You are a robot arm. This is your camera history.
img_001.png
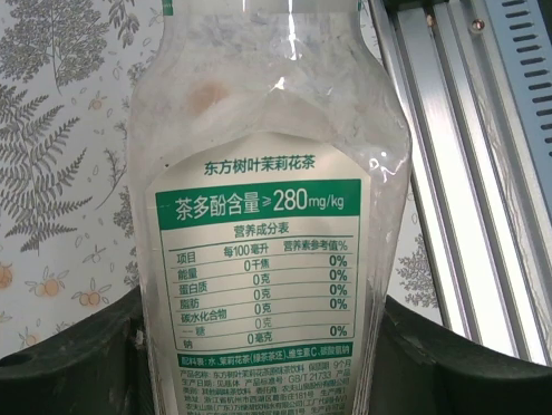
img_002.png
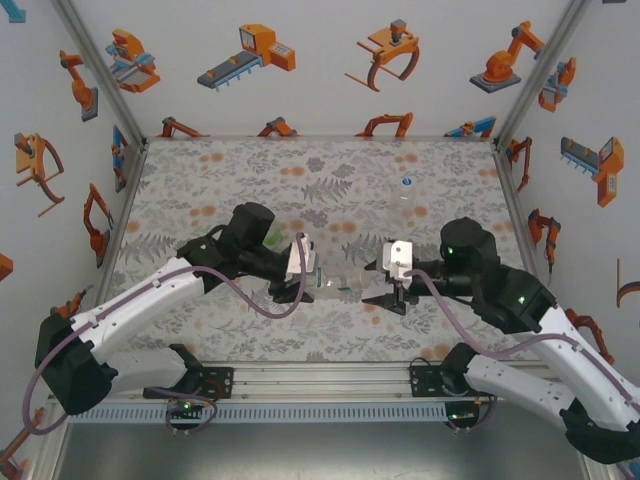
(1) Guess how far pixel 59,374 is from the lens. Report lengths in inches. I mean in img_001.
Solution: 2.4 in
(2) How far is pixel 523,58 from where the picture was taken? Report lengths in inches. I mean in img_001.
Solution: 14.1 in
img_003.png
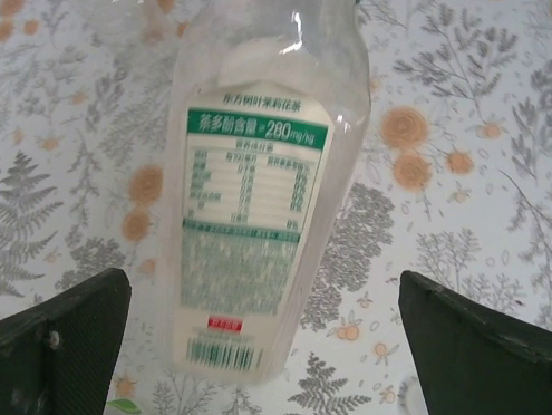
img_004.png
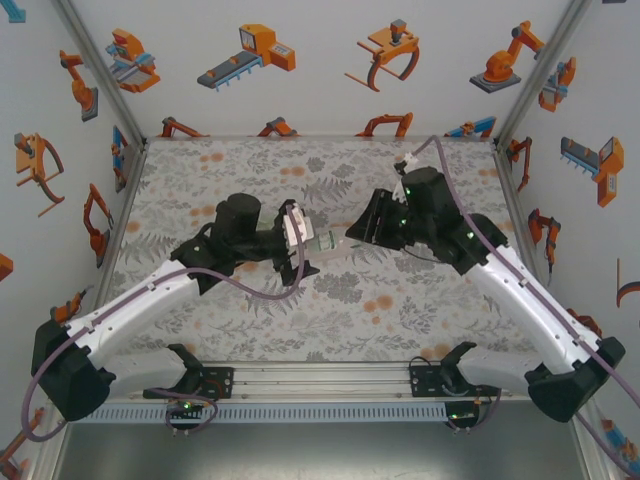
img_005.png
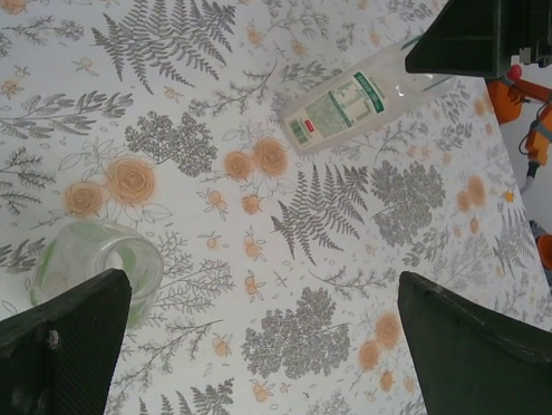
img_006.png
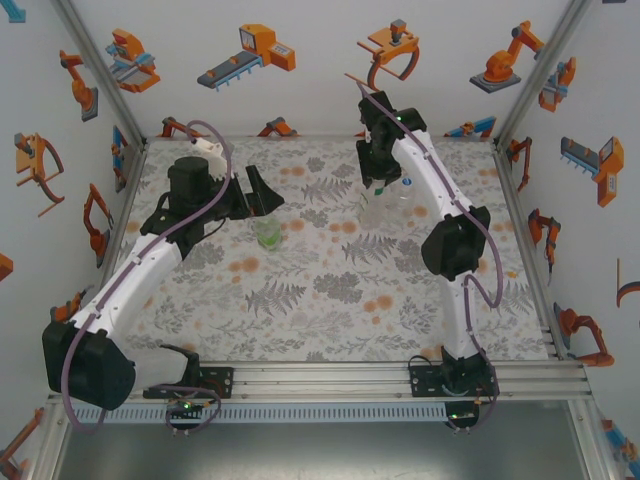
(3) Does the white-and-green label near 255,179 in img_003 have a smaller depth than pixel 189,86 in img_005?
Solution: yes
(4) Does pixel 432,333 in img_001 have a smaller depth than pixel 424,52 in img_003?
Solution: yes
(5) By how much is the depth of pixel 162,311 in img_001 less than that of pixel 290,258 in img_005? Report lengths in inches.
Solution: 13.8 in
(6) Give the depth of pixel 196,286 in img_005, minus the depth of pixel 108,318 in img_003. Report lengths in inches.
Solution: 9.8 in
